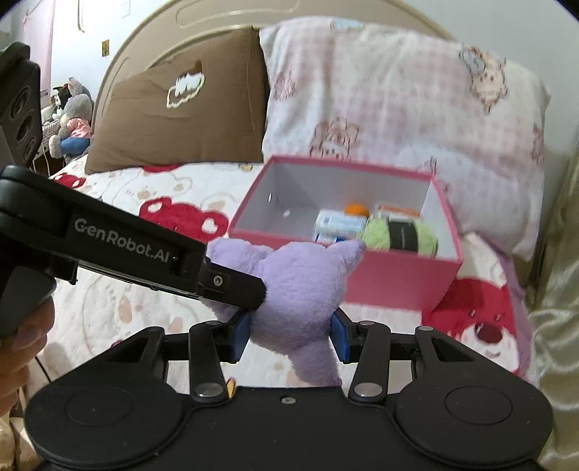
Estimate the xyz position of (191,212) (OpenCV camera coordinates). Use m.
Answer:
(-0.189, -0.075, 0.503)

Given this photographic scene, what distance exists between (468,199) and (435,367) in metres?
0.451

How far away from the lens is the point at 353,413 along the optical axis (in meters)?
0.049

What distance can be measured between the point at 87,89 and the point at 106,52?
0.281 meters

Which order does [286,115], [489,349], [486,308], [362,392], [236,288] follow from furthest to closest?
1. [286,115]
2. [486,308]
3. [489,349]
4. [236,288]
5. [362,392]

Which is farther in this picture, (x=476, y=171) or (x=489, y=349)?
(x=476, y=171)

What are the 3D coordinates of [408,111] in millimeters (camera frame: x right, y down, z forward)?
(222, -255, 413)

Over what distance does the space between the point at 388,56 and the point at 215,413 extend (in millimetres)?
558

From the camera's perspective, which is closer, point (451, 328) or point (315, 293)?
point (315, 293)

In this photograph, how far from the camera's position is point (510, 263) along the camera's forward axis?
36.3 centimetres

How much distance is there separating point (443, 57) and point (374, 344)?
0.526 m

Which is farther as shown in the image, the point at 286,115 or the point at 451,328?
the point at 286,115

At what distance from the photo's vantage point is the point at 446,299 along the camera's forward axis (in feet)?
1.098

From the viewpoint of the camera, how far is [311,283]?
118mm

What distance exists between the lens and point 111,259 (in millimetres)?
62

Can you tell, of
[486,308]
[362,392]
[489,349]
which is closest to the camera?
[362,392]

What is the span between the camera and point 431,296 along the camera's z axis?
304 millimetres

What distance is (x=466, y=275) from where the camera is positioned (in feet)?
1.191

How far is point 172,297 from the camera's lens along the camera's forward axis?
1.181ft

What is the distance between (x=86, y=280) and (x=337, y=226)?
0.433 meters

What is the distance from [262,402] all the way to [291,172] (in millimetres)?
430

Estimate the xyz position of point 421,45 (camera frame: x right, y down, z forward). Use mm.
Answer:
(250, -382, 346)

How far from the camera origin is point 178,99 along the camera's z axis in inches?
22.70
